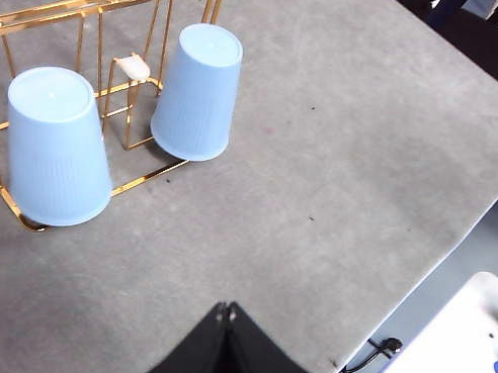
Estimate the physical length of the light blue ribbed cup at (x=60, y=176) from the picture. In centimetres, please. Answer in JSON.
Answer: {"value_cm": 12.7}
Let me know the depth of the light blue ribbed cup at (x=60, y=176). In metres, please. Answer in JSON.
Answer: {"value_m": 0.347}
